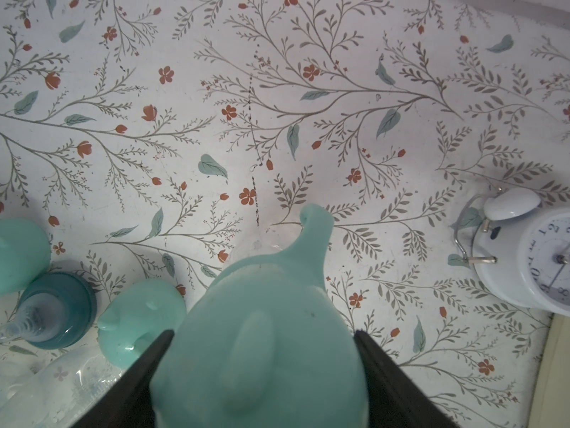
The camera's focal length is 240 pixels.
Operator: What's the z-distance of the spot at (436, 400) from the camera? Tell me briefly.
Robot: About 9.9 inches.
Operator: What distance is the spot at (366, 369) from the camera at? Tell me briefly.
Robot: 3.4 inches.
Operator: Checking: how far is the spot at (397, 128) from my camera right now? Tell me briefly.
Robot: Approximately 9.9 inches.
Operator: How far into the scene is the spot at (500, 340), counting from the camera? Tell me briefly.
Robot: Maybe 10.1 inches.
Operator: Could you tell me how far apart the spot at (436, 400) and the spot at (161, 46) really are? Tell me briefly.
Robot: About 16.9 inches apart.
Operator: Camera-to-spot at (513, 328) range? Tell me briefly.
Robot: About 10.1 inches from the camera.
Operator: Give me the range from the camera to the spot at (209, 203). Answer in a sentence.
Robot: It's about 9.3 inches away.
